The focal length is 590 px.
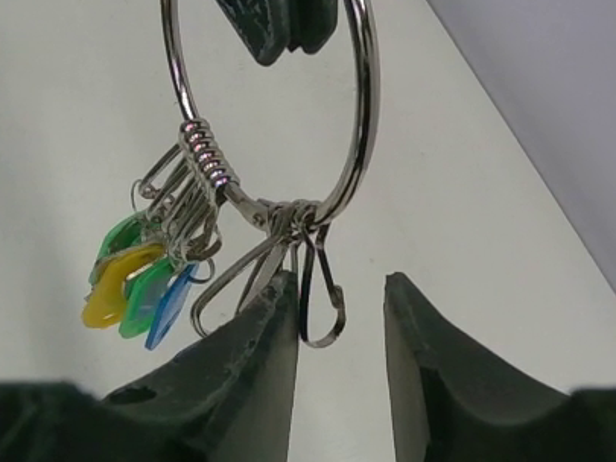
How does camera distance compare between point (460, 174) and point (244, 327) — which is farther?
point (460, 174)

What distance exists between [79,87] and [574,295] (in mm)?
501

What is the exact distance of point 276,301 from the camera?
0.121 meters

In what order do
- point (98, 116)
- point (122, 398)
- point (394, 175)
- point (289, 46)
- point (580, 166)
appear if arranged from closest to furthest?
point (122, 398) → point (289, 46) → point (98, 116) → point (394, 175) → point (580, 166)

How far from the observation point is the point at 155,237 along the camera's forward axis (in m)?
0.186

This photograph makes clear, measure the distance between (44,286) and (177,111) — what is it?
0.190 metres

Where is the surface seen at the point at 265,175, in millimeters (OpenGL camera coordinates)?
(-35, 46, -497)

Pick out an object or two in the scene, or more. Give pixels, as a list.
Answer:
- bent wire clip [320,295]

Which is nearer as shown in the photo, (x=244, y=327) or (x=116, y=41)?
(x=244, y=327)

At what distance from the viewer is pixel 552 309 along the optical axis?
56.7 centimetres

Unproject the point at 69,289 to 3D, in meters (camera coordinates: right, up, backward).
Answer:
(-0.145, -0.035, -0.371)

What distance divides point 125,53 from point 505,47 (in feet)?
1.603

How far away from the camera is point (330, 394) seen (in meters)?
0.410

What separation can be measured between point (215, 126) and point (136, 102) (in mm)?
65

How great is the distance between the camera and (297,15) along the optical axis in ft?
0.392

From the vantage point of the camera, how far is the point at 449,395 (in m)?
0.073

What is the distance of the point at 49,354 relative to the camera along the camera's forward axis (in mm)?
346

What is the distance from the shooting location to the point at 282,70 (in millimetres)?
587
